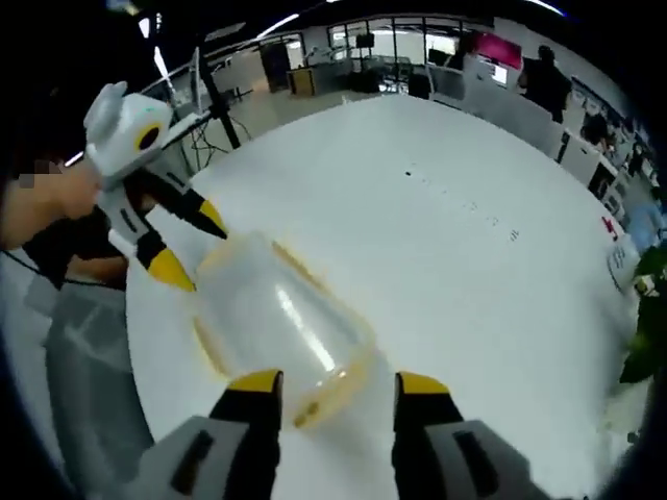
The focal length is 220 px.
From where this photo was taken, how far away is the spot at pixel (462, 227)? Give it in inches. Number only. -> 10.8
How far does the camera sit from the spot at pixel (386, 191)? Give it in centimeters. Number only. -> 33.5
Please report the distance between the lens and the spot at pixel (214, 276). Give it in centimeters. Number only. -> 28.7
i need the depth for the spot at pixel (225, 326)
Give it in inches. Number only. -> 9.5
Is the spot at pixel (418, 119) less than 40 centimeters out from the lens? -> no
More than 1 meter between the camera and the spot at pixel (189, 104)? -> yes
